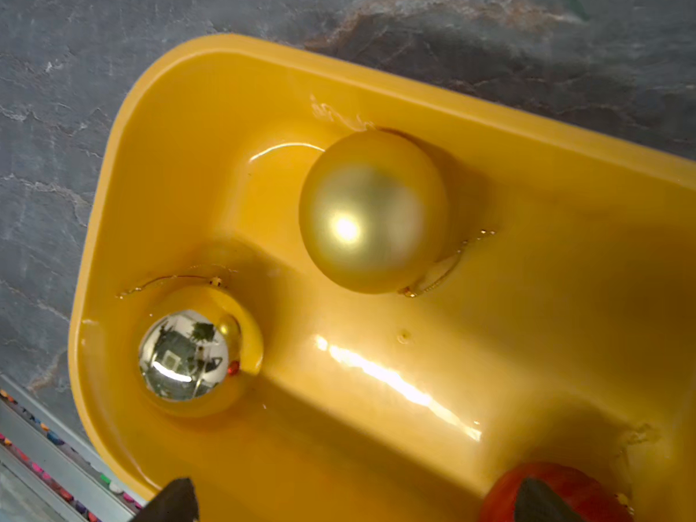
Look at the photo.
Prompt: which direction does the matte gold ornament at (374, 210) need to be dragged to reach the yellow tray at (575, 337), right or left?
Options: left | right
Response: right

Prompt: For the matte gold ornament at (374, 210), the stationary target, which direction must the shiny gold ornament at (191, 354) be moved horizontally in the image?
Options: left | right
Response: right

Prompt: On screen, must the shiny gold ornament at (191, 354) move down or up to reach the matte gold ornament at (374, 210)?
Options: down | up
Response: up

Prompt: The yellow tray at (575, 337) remains still. In the picture, must the matte gold ornament at (374, 210) travel down or up to get to it?
Options: up | down
Response: down

